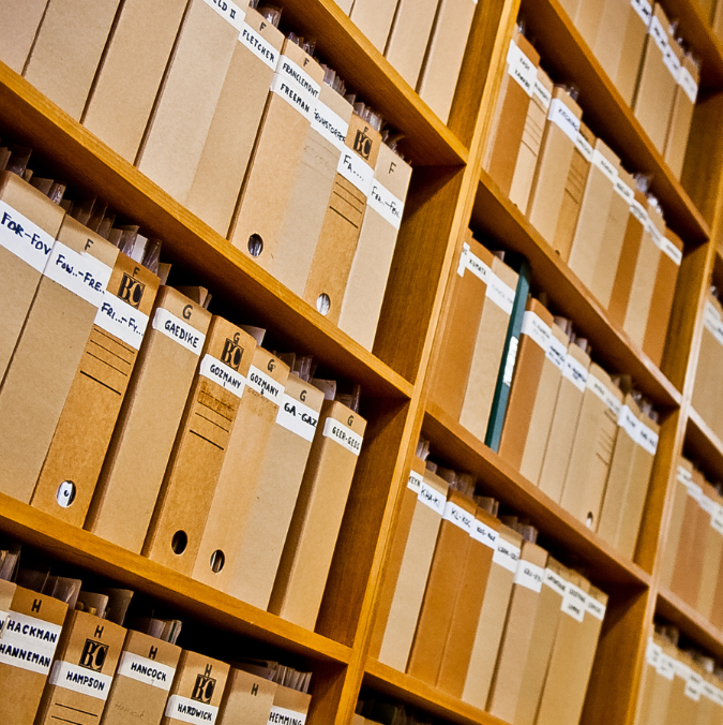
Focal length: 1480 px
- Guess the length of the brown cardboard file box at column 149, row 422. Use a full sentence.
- In real life, the brown cardboard file box at column 149, row 422 is about 0.33 m long.
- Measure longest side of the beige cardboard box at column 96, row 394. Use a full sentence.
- In the real world, the longest dimension of the beige cardboard box at column 96, row 394 is about 0.33 m.
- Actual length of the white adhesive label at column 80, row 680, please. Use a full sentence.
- Physically, the white adhesive label at column 80, row 680 is about 0.07 m in length.
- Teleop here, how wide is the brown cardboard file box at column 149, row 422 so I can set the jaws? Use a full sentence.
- To grasp the brown cardboard file box at column 149, row 422, the gripper must open about 0.07 m.
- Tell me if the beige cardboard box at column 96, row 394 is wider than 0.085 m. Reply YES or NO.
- NO
